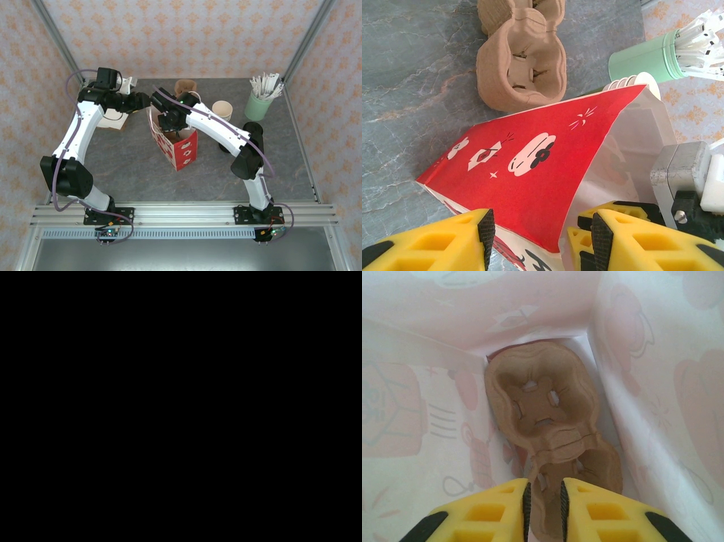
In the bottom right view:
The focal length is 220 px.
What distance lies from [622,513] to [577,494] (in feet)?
0.049

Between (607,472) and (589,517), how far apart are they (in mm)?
174

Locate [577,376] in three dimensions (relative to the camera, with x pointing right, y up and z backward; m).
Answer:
(0.033, 0.029, -0.225)

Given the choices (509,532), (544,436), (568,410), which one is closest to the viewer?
(509,532)

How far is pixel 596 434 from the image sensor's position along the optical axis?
0.723 feet

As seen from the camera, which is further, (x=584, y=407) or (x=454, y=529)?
(x=584, y=407)

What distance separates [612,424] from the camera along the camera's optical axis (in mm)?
256

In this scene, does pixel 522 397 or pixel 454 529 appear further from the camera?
pixel 522 397

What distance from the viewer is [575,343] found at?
0.256 meters

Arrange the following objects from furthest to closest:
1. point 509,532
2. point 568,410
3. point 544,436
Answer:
point 568,410
point 544,436
point 509,532

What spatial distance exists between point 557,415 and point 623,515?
18.0cm

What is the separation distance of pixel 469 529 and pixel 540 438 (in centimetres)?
15.3

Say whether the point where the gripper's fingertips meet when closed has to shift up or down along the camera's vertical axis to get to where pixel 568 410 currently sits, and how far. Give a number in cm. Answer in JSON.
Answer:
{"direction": "up", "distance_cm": 2.9}

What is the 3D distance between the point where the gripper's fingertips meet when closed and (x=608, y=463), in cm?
14.7

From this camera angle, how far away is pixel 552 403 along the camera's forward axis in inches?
9.68

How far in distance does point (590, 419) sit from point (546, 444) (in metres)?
0.051

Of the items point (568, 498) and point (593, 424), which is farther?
point (593, 424)

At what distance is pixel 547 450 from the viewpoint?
0.207 metres

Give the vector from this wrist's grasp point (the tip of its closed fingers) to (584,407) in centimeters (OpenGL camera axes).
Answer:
(4.0, 3.2, -13.1)

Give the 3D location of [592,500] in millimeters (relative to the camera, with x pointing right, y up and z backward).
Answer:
(15, -31, -70)

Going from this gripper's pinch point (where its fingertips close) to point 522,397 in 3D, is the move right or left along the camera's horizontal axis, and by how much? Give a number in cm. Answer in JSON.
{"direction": "left", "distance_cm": 2.5}

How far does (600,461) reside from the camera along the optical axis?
228 millimetres

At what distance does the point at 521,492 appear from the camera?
0.250 feet

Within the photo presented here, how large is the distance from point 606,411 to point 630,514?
201 mm

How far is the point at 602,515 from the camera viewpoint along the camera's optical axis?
0.233 ft

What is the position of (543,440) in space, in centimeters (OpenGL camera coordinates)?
(-0.2, -3.4, -20.9)

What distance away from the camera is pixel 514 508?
0.065 meters
